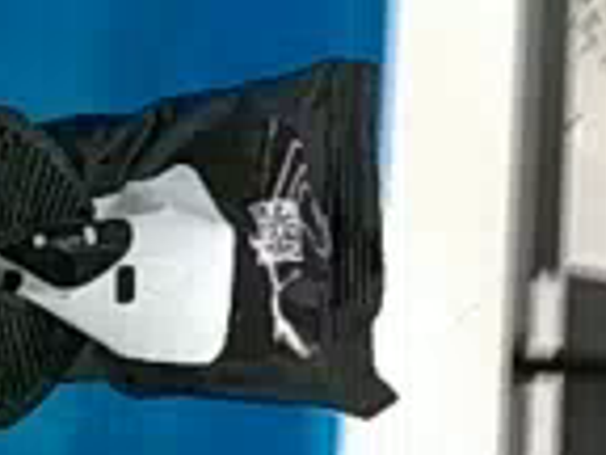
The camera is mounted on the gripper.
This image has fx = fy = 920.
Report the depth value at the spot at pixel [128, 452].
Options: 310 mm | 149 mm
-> 310 mm
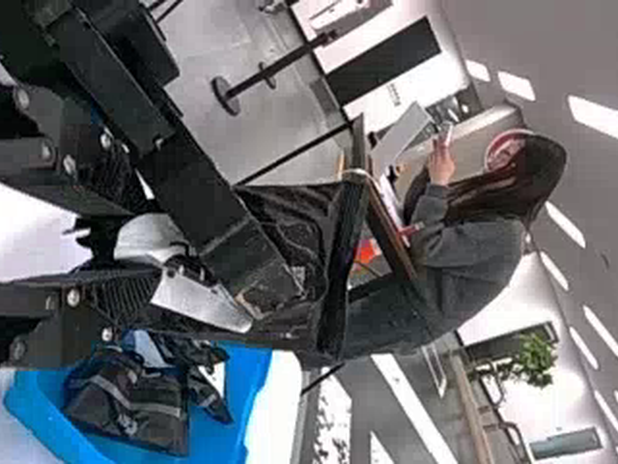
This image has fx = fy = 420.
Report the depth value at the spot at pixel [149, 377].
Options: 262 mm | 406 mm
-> 406 mm
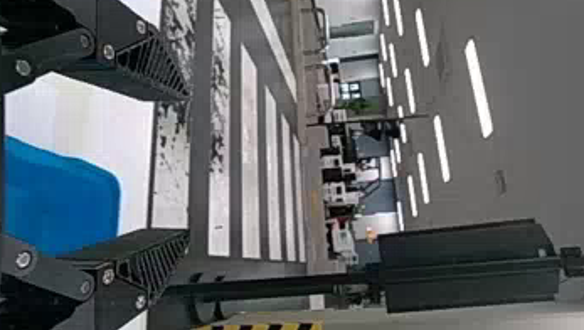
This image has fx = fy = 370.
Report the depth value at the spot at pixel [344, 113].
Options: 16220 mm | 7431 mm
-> 7431 mm
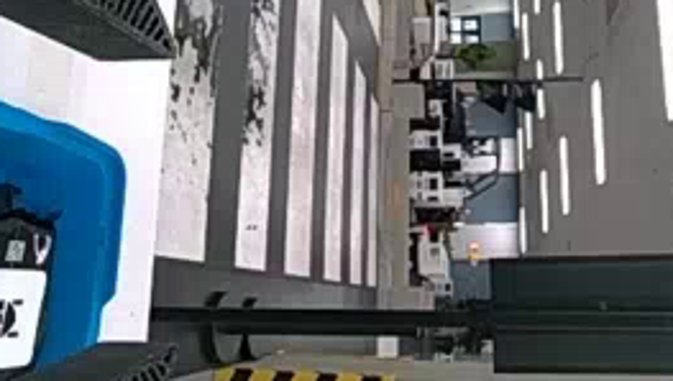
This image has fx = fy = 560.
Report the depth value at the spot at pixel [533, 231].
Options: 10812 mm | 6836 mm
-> 6836 mm
